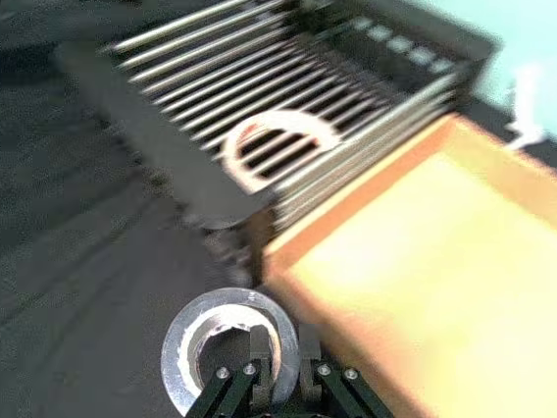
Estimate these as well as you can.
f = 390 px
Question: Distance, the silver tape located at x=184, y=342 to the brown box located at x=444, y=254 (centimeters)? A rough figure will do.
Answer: Around 19 cm.

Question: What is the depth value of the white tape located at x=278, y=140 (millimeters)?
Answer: About 331 mm.

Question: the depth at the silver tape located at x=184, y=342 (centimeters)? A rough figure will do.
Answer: That's 17 cm.

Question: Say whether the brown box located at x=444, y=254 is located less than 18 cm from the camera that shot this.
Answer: no

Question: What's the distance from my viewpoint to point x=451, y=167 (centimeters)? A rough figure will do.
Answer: 33 cm or so.

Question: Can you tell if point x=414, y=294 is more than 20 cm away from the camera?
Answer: yes

